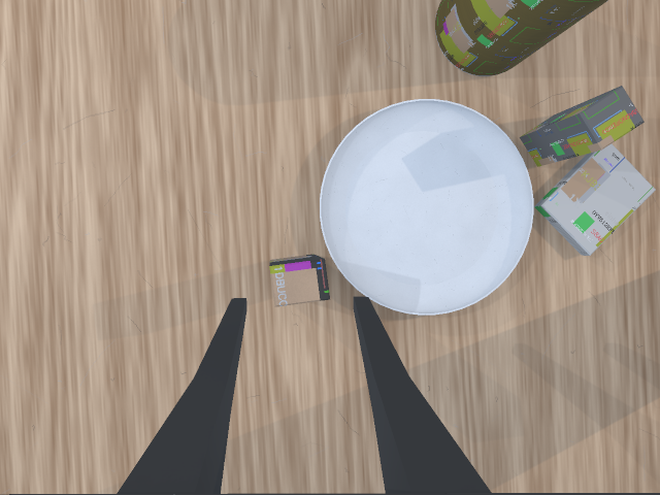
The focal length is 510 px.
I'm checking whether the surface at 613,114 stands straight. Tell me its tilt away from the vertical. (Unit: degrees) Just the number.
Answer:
90
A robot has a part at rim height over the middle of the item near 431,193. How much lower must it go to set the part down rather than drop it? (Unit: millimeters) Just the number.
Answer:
12
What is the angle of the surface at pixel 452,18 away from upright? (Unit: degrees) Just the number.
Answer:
0
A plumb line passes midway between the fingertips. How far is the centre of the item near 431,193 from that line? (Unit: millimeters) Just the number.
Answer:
99
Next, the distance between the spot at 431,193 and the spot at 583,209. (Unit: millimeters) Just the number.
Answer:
98
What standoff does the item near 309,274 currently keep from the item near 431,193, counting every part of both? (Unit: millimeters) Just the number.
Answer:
9
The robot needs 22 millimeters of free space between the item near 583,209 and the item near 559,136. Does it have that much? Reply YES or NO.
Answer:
NO
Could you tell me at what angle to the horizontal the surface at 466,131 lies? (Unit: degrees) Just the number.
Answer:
23
